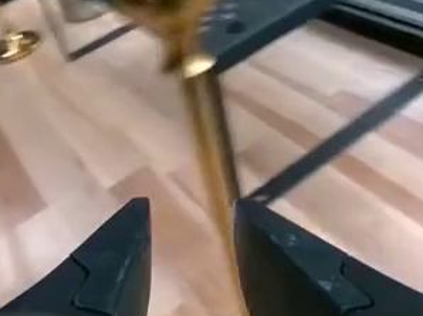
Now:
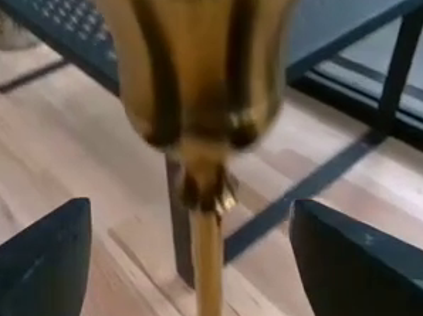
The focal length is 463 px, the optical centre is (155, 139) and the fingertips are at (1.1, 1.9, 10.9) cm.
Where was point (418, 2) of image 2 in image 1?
out of view
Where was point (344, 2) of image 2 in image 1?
out of view
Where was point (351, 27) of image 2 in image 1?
out of view
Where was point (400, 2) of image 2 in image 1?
out of view
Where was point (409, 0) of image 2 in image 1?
out of view
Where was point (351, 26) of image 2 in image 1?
out of view
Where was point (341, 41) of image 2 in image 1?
out of view
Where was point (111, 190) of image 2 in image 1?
[170, 138]
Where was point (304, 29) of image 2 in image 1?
out of view
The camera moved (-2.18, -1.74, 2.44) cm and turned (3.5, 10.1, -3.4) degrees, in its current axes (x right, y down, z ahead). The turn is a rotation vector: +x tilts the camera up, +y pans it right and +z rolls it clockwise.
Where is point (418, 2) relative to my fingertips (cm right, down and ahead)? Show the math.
In image 1: out of view, so can't triangulate
Depth by eye ≈ 28.0 cm
Right of the camera = (x - centre x) × depth / focal length = (418 - 155) × 28.0 / 463 = 15.9 cm
Down from the camera = (y - centre y) × depth / focal length = (2 - 139) × 28.0 / 463 = -8.3 cm
From the fingertips = (right, down, depth) - fingertips = (15.9, -8.3, 28.0) - (1.1, 1.9, 10.9) = (14.8, -10.2, 17.1) cm
Between the fingers? no
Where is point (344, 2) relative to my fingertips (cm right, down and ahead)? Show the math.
In image 1: out of view, so can't triangulate
Depth by eye ≈ 27.2 cm
Right of the camera = (x - centre x) × depth / focal length = (344 - 155) × 27.2 / 463 = 11.1 cm
Down from the camera = (y - centre y) × depth / focal length = (2 - 139) × 27.2 / 463 = -8.0 cm
From the fingertips = (right, down, depth) - fingertips = (11.1, -8.0, 27.2) - (1.1, 1.9, 10.9) = (10.0, -9.9, 16.3) cm
Between the fingers? no
